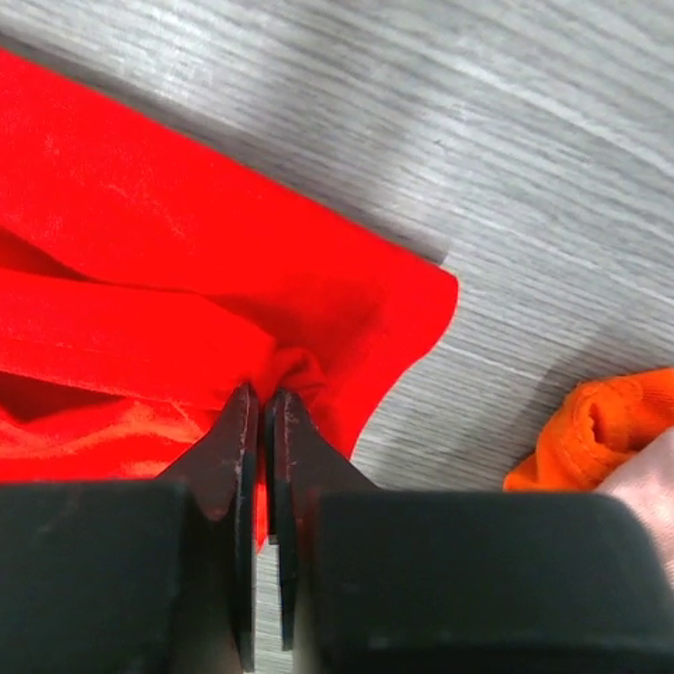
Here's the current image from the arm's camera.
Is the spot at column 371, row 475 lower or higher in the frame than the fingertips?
Lower
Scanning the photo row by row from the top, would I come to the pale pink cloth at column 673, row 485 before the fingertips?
No
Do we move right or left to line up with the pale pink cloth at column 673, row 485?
Right
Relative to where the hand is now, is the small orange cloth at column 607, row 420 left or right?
Right
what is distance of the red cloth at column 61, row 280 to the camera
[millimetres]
Around 142 mm
